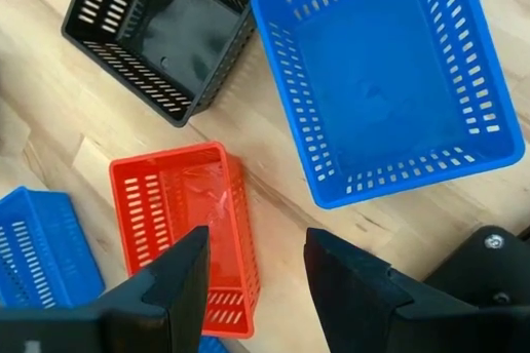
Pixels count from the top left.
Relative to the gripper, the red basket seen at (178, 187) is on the left.
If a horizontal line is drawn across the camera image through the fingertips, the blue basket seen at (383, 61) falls above it.
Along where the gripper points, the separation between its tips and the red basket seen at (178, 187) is 213 mm.
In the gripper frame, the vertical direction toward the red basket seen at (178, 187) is down.
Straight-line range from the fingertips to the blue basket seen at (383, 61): 203 mm.
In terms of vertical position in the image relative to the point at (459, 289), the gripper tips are further up.
